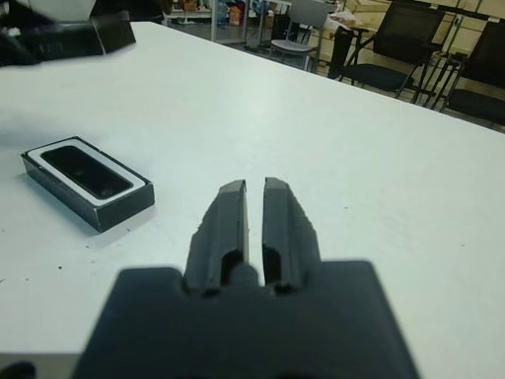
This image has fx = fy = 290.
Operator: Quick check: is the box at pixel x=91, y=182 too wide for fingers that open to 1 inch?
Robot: Yes
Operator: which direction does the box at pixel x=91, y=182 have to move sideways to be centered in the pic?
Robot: right
